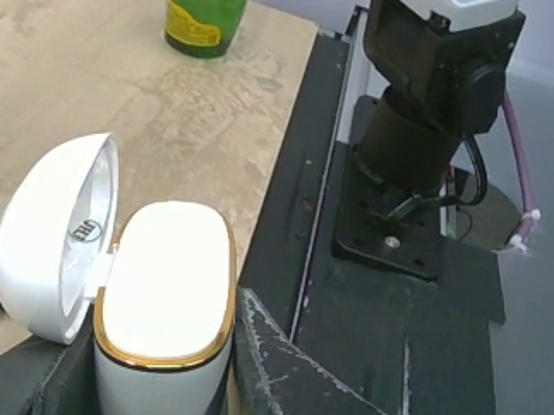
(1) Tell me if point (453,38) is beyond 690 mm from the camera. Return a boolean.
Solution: false
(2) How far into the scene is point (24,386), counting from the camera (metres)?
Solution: It's about 0.086 m away.
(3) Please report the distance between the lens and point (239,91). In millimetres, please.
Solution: Roughly 551 mm from the viewpoint.
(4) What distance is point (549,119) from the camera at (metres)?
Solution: About 0.654 m.
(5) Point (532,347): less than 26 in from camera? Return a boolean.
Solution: true
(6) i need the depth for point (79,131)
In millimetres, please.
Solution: Looks like 453 mm.
